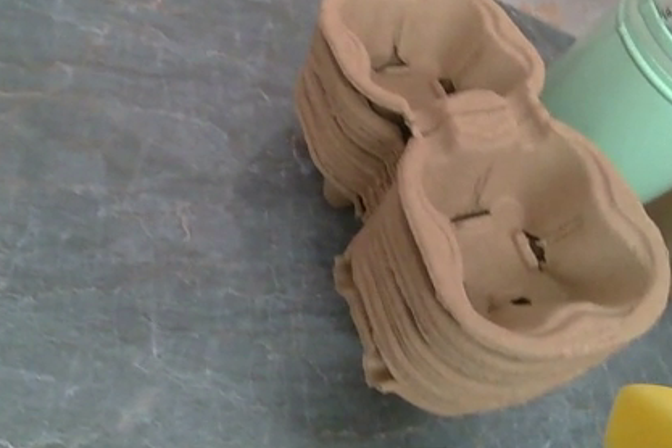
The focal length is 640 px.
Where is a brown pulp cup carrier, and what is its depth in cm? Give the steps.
Location: (400, 41)
Edge pixels: (305, 134), (492, 1)
Size in the image = sqrt((492 - 305)^2 + (134 - 1)^2) = 229 px
True size ≈ 12.3 cm
Depth = focal length * true size / size in the image = 640 * 12.3 / 229 = 34.4 cm
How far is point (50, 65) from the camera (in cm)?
37.8
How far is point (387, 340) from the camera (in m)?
0.281
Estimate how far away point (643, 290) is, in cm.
25.2
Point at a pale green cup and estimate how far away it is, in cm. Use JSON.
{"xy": [626, 87], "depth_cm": 32.6}
